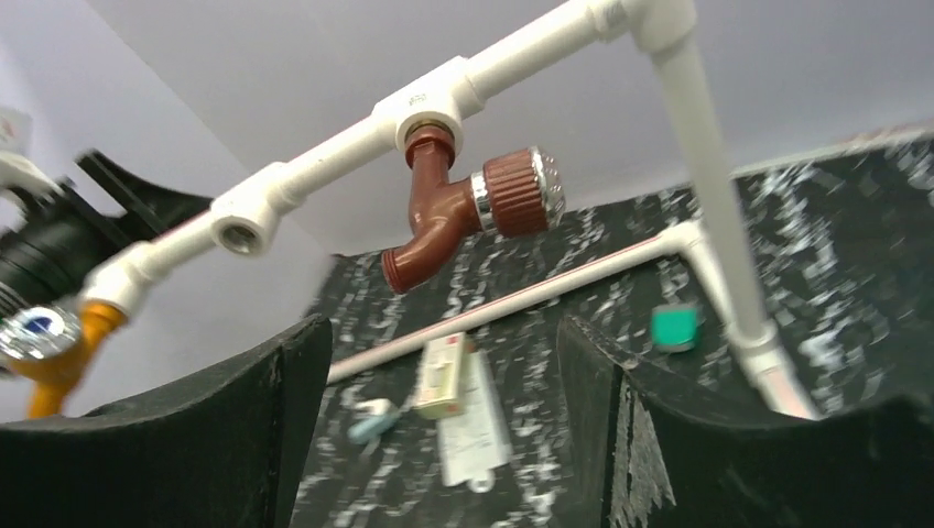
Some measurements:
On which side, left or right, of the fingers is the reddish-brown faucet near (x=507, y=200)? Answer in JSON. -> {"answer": "right"}
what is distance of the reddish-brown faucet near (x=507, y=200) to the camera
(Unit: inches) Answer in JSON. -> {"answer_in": 8}
